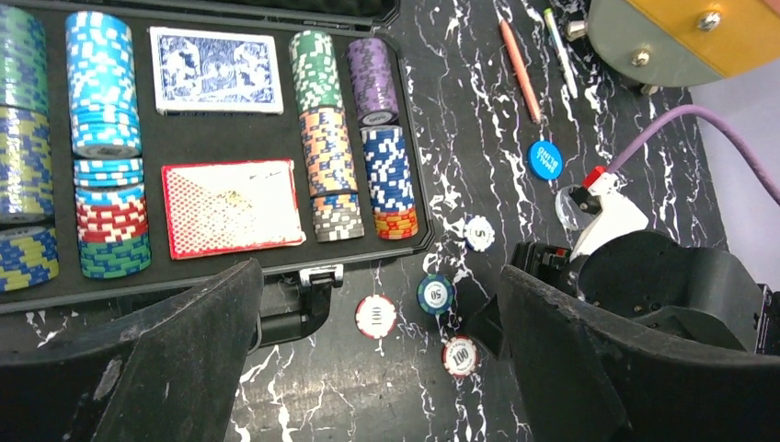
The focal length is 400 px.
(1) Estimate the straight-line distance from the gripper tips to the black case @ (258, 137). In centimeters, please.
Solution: 20.4cm
